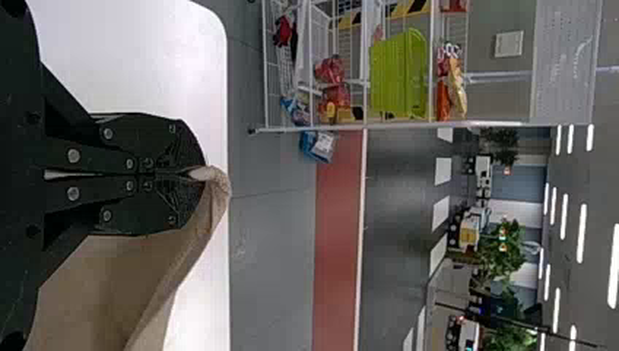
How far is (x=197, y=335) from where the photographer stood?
1.573ft

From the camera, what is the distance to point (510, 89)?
5.519 feet

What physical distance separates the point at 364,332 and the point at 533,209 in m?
11.098

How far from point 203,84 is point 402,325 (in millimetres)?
5023

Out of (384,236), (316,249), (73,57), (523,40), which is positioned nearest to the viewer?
(73,57)

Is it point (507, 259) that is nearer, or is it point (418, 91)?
point (418, 91)

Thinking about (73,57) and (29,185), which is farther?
(73,57)

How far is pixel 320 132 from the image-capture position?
2.139 metres

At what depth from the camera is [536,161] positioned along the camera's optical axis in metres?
11.431

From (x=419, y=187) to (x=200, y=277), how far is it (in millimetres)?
5031

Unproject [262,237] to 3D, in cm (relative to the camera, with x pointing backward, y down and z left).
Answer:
(-187.4, 37.6, 28.2)

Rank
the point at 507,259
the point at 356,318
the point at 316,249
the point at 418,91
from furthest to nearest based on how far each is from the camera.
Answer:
1. the point at 507,259
2. the point at 356,318
3. the point at 316,249
4. the point at 418,91

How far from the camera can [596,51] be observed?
116.2cm

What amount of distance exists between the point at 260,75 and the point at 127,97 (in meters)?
1.475

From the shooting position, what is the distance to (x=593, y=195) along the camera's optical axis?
6.030 m

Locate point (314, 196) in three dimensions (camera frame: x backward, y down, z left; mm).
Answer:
(-2353, 167, -36)

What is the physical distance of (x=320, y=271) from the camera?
8.193ft

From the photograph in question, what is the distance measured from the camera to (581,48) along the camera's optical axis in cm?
118.2

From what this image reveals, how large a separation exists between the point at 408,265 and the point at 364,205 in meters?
2.102

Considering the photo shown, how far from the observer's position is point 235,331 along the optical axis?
172.8 centimetres

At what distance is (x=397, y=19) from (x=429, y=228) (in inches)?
200.75

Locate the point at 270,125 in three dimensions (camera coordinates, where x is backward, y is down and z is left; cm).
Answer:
(-183.3, -28.4, 22.5)

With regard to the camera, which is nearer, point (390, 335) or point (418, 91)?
point (418, 91)
